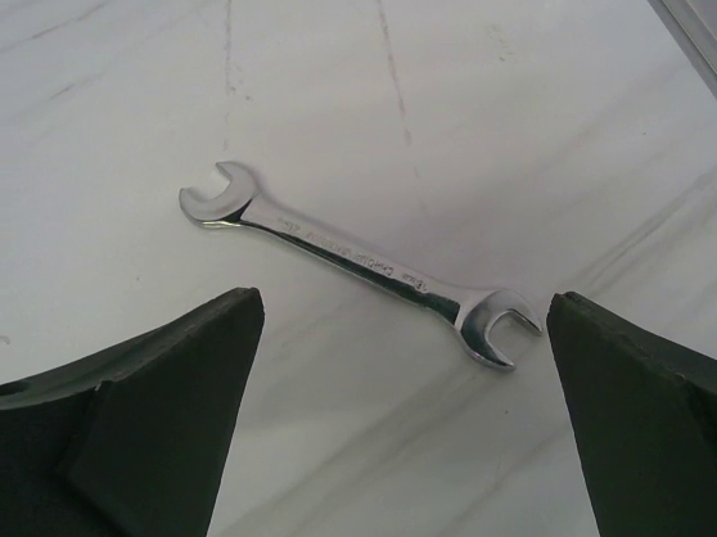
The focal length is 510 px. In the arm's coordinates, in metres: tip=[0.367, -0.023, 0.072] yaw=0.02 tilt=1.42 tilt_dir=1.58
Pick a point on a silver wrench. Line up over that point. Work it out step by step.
Silver wrench: pixel (361, 264)
Spot straight below the gripper: (398, 366)
Offset right in the picture: about -0.016 m
Offset up in the picture: about 0.044 m
Picture right, in the arm's axes = (cos(yaw), sin(yaw)) = (cos(0.02), sin(0.02)) = (1.000, 0.020)
Picture up, in the arm's axes = (-sin(yaw), cos(yaw)) = (-0.020, 1.000)
Move = offset right * picture right + offset up * picture up = -0.016 * (1.000, 0.020) + 0.044 * (-0.020, 1.000) = (-0.017, 0.044) m
New position = tip + move = (0.367, -0.023) + (-0.017, 0.044) = (0.350, 0.021) m
Distance to move = sqrt((-0.017)^2 + 0.044^2) = 0.047 m
Lined up before moving (within 0.02 m)? 0.047 >= 0.02, so no
